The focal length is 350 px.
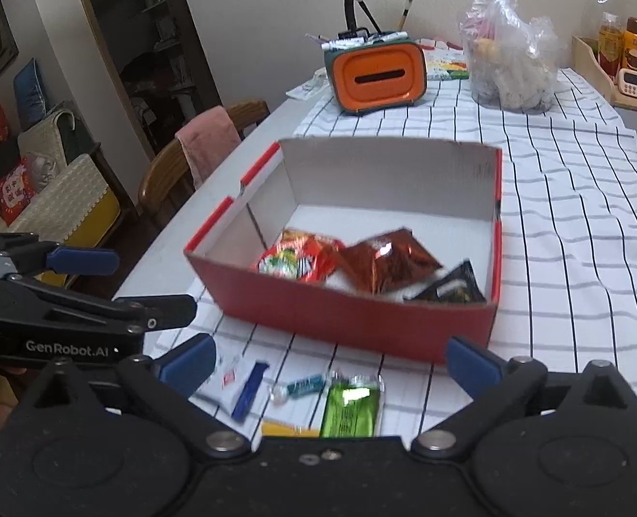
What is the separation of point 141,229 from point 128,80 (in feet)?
7.15

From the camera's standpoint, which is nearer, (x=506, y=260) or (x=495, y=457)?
(x=495, y=457)

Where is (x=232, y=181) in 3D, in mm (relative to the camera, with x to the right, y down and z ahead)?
(-153, -136, 617)

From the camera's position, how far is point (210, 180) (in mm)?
645

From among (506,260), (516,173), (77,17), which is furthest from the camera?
(77,17)

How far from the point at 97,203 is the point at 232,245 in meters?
1.75

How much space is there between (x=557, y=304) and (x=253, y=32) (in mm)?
1196

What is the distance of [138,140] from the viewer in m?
2.04

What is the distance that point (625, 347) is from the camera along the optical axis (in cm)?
24.8

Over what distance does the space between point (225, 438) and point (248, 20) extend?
1.29 metres

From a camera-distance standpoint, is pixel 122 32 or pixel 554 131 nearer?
pixel 554 131

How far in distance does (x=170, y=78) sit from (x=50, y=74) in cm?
167.2

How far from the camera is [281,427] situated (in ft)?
0.95

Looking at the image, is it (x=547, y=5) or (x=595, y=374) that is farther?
(x=547, y=5)

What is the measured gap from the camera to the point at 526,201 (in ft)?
1.37

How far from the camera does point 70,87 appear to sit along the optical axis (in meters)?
1.47

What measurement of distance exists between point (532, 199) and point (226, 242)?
15.64 inches

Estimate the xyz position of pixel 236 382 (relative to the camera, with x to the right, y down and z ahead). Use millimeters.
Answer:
(-79, 118, 322)

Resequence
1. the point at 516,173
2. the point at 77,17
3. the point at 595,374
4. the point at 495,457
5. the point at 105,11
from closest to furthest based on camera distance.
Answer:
the point at 495,457 → the point at 595,374 → the point at 516,173 → the point at 77,17 → the point at 105,11

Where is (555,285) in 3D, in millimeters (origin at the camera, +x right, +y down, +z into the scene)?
(254, 29, 324)

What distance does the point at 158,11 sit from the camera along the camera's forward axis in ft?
7.98

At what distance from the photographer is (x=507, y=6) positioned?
43.7 centimetres

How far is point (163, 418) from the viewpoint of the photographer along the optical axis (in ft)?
0.21
